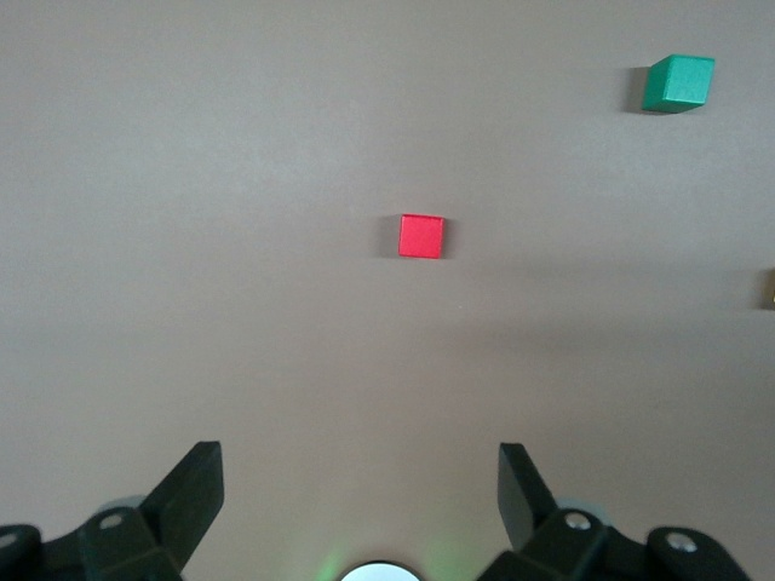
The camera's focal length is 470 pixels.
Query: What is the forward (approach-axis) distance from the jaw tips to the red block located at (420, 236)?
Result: I'd say 16.2 in.
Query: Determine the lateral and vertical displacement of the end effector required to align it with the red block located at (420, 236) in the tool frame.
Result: The gripper should go 1.8 in right and 3.8 in up.
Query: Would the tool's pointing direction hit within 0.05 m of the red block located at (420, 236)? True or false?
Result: false
